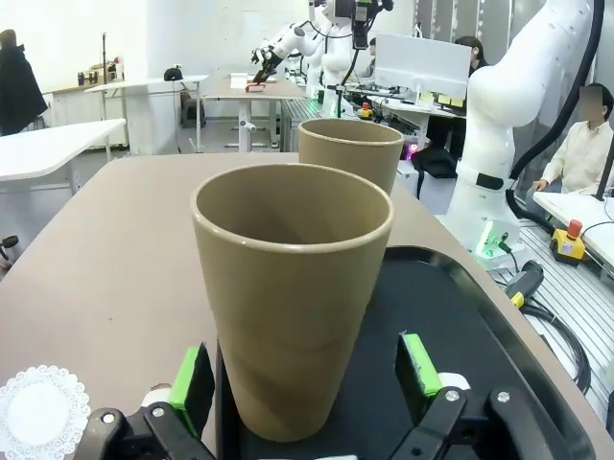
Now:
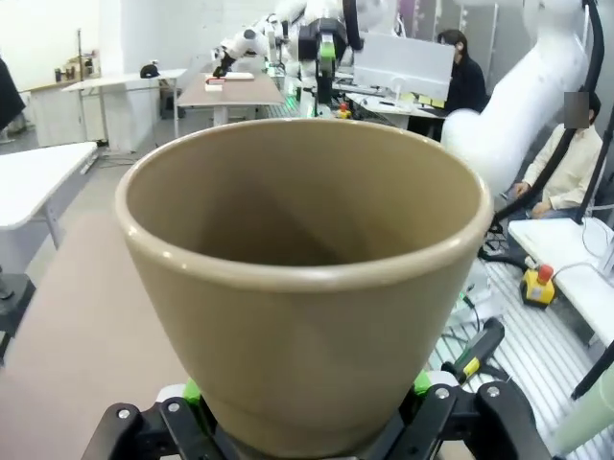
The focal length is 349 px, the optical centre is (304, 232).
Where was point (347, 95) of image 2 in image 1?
[368, 97]
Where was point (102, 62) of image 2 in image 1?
[125, 68]
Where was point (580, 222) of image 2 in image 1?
[601, 199]
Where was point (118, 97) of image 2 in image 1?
[140, 100]
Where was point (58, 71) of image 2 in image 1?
[81, 75]
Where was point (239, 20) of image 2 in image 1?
[260, 32]
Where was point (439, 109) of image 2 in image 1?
[459, 109]
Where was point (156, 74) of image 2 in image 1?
[180, 77]
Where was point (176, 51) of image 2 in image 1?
[197, 61]
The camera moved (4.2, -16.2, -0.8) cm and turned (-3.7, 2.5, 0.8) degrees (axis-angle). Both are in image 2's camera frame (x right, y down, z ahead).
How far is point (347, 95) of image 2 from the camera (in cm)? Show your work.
Same point in image 1: (368, 97)
Lens distortion: too large to triangulate
Estimated depth ≈ 219.8 cm
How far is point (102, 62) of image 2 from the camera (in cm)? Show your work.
Same point in image 1: (125, 68)
Lens distortion: too large to triangulate
Estimated depth ≈ 281.9 cm
